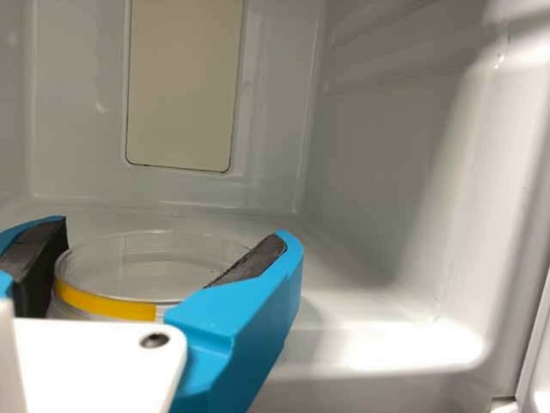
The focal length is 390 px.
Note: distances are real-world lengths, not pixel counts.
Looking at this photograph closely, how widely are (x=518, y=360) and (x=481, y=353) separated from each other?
13 mm

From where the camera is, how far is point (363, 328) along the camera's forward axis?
137 millimetres

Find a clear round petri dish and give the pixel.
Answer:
[154,262]

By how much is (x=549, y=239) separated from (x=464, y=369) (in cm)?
4.8

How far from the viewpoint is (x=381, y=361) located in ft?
0.40

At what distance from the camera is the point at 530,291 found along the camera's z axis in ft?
0.40

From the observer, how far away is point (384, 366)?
12.0 centimetres

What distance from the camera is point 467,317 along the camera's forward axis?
0.14 meters

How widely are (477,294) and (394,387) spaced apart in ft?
0.14

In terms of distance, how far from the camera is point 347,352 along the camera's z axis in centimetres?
12.3

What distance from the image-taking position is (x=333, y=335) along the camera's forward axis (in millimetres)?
131

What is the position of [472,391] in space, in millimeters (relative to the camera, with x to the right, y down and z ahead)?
(64, 60, 126)

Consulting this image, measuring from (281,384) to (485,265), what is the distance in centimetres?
7.8

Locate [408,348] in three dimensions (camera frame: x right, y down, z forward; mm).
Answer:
(44, 46, 127)

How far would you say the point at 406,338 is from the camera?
0.434ft
